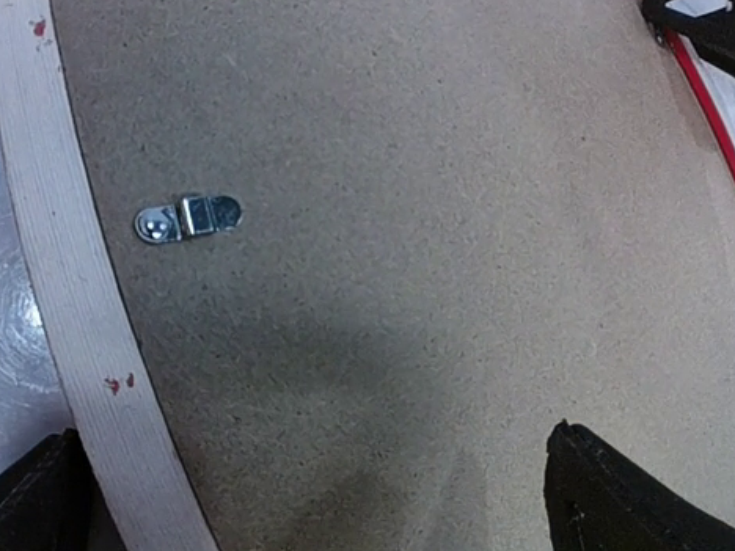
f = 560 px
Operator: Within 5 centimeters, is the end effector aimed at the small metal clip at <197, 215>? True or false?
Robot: true
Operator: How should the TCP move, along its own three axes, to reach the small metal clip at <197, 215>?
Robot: left 2.5 centimeters, up 3.0 centimeters, forward 4.3 centimeters
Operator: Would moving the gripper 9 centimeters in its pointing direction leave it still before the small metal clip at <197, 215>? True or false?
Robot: false
